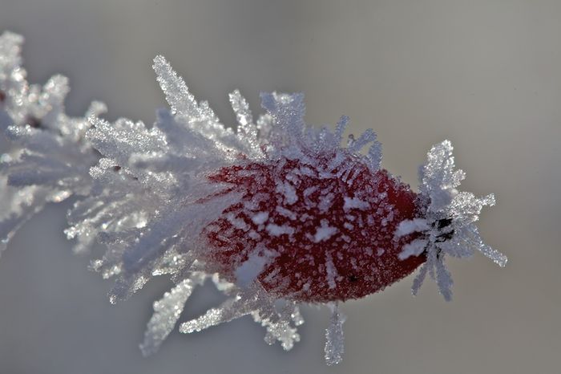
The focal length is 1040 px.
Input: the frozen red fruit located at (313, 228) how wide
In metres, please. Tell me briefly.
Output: The frozen red fruit located at (313, 228) is approximately 0.011 m in width.
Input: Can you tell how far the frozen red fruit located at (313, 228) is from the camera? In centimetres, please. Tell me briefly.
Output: Measured from the camera, the frozen red fruit located at (313, 228) is 8.1 cm away.
